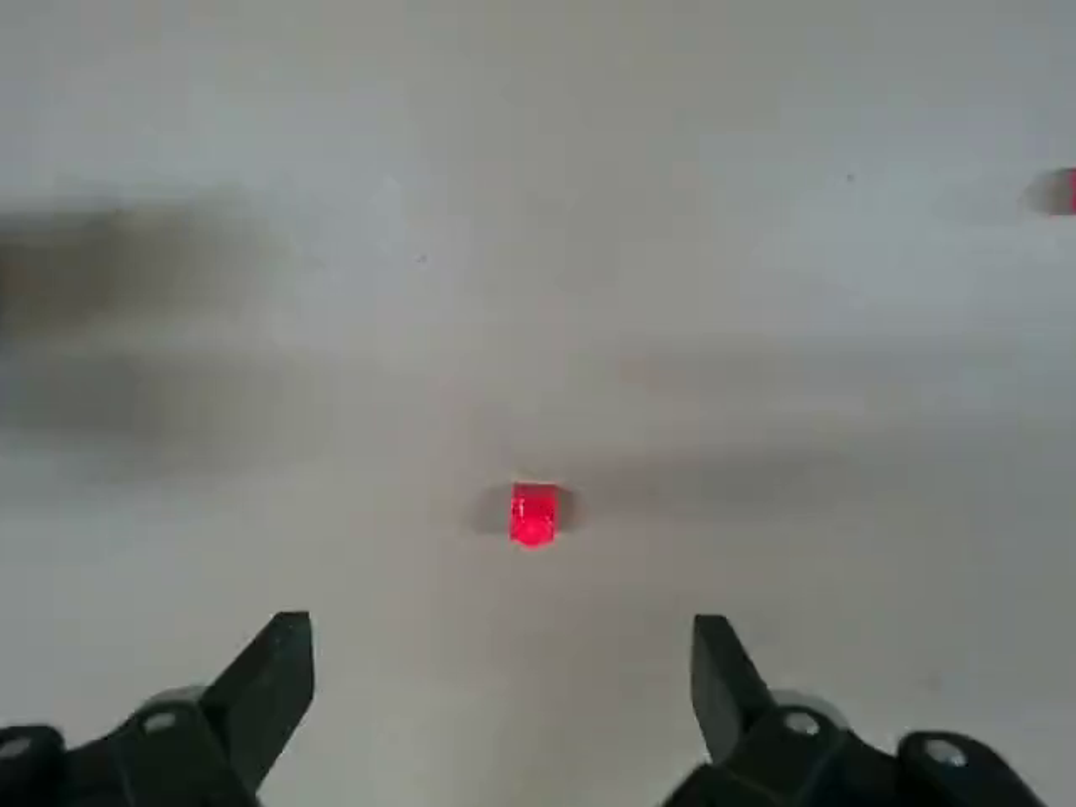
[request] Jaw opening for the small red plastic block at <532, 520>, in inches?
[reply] 1.2 in
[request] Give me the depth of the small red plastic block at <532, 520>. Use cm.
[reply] 42.9 cm
